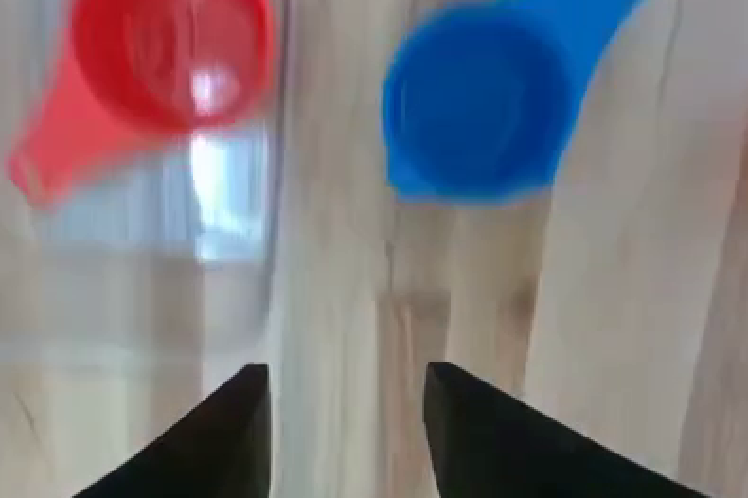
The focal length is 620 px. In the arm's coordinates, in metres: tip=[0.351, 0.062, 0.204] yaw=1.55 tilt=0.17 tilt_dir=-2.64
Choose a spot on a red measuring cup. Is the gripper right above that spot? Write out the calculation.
Red measuring cup: pixel (167, 44)
Where the gripper would land: (347, 240)
Gap right in the image ≈ -0.085 m
Gap up in the image ≈ 0.095 m
Image right, in the arm's axes = (cos(yaw), sin(yaw)) = (cos(1.55), sin(1.55)) = (0.021, 1.000)
Image up, in the arm's axes = (-sin(yaw), cos(yaw)) = (-1.000, 0.021)
Move = gap right * image right + gap up * image up = -0.085 * (0.021, 1.000) + 0.095 * (-1.000, 0.021) = (-0.097, -0.083) m
New position = tip + move = (0.351, 0.062) + (-0.097, -0.083) = (0.254, -0.021) m
Distance to move = sqrt((-0.097)^2 + (-0.083)^2) = 0.128 m
Lined up (within 0.02 m)? 0.128 >= 0.02, so no
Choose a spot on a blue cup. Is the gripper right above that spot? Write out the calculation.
Blue cup: pixel (493, 71)
Where the gripper would land: (347, 240)
Gap right in the image ≈ 0.064 m
Gap up in the image ≈ 0.079 m
Image right, in the arm's axes = (cos(yaw), sin(yaw)) = (cos(1.55), sin(1.55)) = (0.021, 1.000)
Image up, in the arm's axes = (-sin(yaw), cos(yaw)) = (-1.000, 0.021)
Move = gap right * image right + gap up * image up = 0.064 * (0.021, 1.000) + 0.079 * (-1.000, 0.021) = (-0.078, 0.066) m
New position = tip + move = (0.351, 0.062) + (-0.078, 0.066) = (0.273, 0.128) m
Distance to move = sqrt((-0.078)^2 + 0.066^2) = 0.102 m
Lined up (within 0.02 m)? 0.102 >= 0.02, so no
